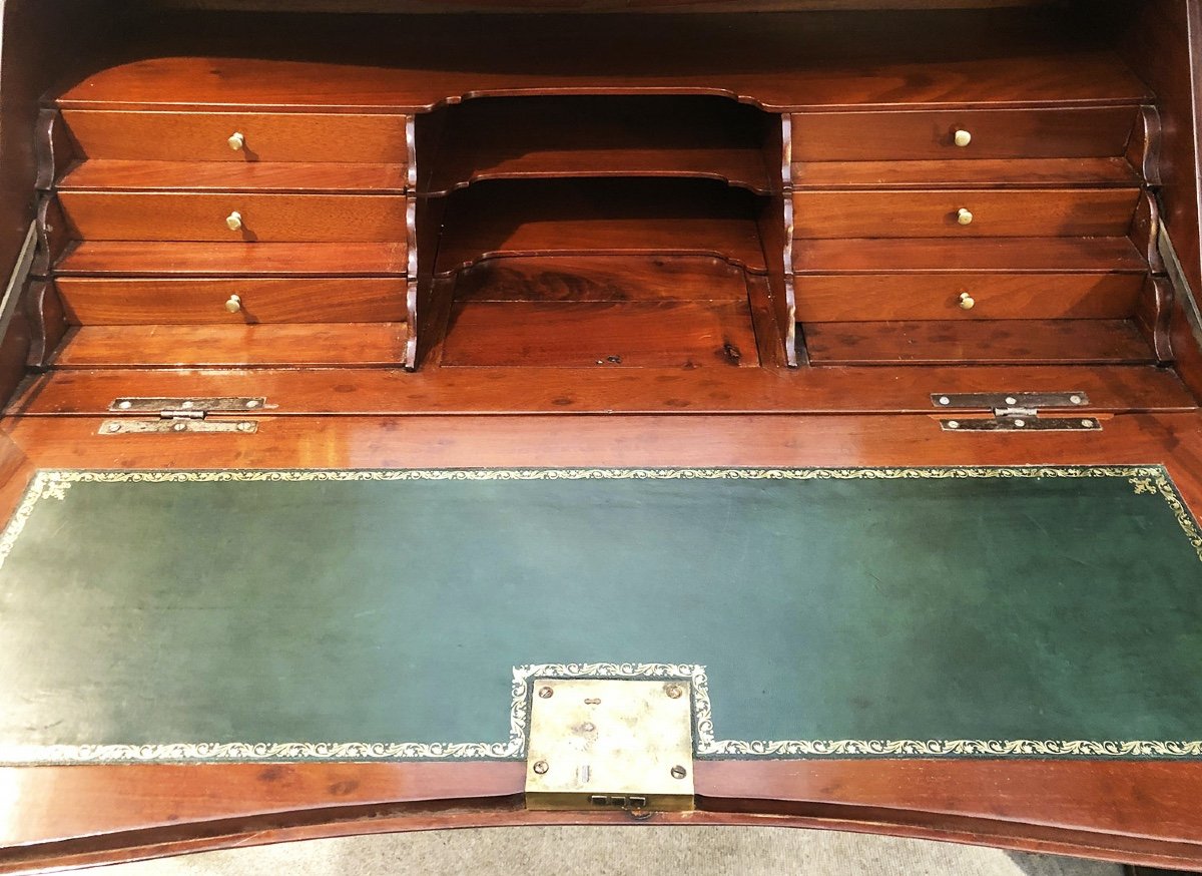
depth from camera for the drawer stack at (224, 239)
~86.6 centimetres
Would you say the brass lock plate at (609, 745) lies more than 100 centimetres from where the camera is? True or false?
false
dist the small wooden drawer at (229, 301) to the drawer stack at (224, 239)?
~4.1 centimetres
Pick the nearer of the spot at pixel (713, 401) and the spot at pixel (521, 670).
the spot at pixel (521, 670)
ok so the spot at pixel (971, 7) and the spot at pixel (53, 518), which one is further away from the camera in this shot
the spot at pixel (971, 7)
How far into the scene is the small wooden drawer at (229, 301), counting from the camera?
~86.2 centimetres
